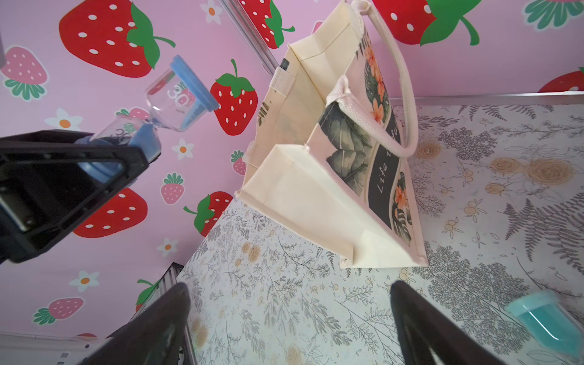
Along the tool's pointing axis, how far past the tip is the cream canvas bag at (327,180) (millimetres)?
111 mm.
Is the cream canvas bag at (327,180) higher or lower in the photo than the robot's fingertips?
Higher.
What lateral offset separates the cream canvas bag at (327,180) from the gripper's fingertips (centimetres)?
Right by 3.6 cm.
